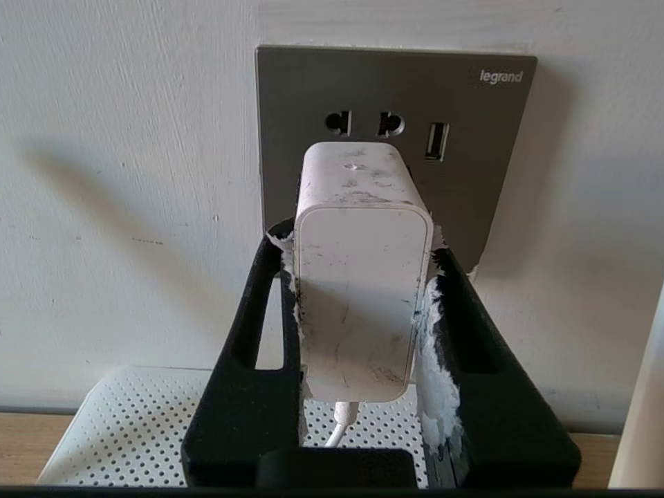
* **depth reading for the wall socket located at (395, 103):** 153 mm
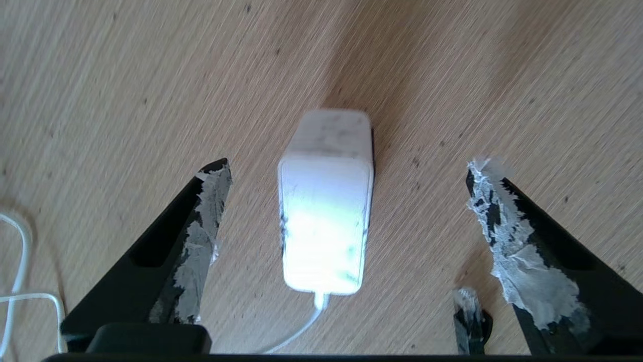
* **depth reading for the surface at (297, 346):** 181 mm
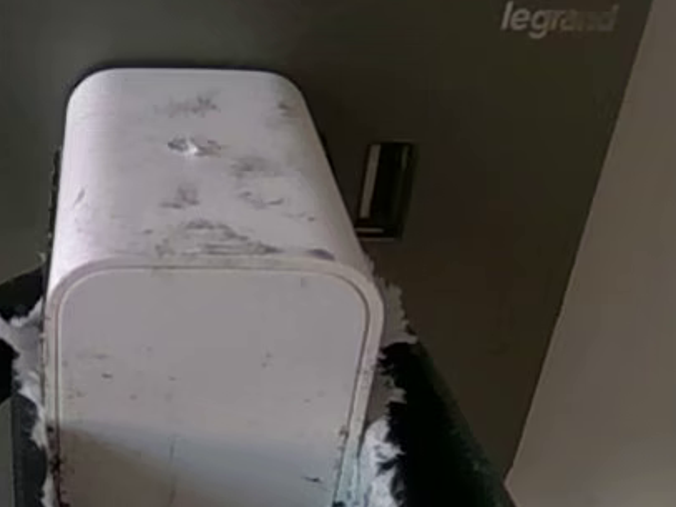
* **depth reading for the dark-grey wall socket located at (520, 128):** 146 mm
